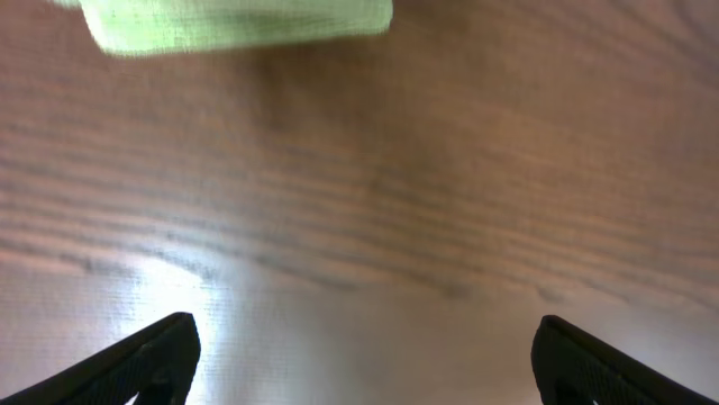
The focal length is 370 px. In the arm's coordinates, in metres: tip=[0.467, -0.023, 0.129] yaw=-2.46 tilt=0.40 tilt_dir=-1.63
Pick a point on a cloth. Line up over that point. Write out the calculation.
Cloth: at (138, 27)
Spot straight below the gripper: (299, 223)
Error right in the image ≈ -0.078 m
Error up in the image ≈ 0.104 m
Image right, in the arm's axes = (cos(yaw), sin(yaw)) = (cos(-2.46), sin(-2.46)) = (-0.777, -0.630)
Image up, in the arm's axes = (-sin(yaw), cos(yaw)) = (0.630, -0.777)
Move = error right × image right + error up × image up = -0.078 × (-0.777, -0.630) + 0.104 × (0.630, -0.777) = (0.126, -0.032) m
Target = tip + move = (0.467, -0.023) + (0.126, -0.032) = (0.593, -0.055) m
Distance to move = √(0.126² + (-0.032)²) = 0.130 m
Lined up already (within 0.02 m)? 0.130 ≥ 0.02, so no
